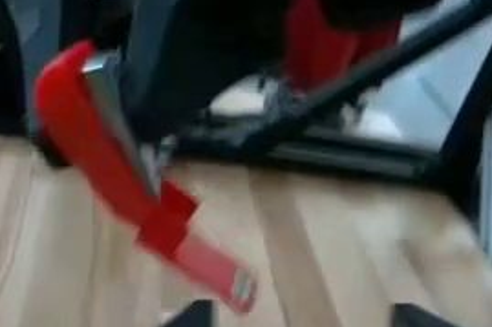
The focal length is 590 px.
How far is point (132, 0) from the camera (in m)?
0.183
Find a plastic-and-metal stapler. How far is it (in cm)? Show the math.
Position in the image: (136, 178)
Edges: (55, 57), (199, 286)
Apparent span = sqrt((199 - 55)^2 + (286 - 57)^2) = 271 px
Real span ≈ 6.0 cm
Depth = focal length * real span / apparent span = 590 * 6.0 / 271 = 13.1 cm
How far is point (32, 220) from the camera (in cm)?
44.3
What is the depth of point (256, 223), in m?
0.514
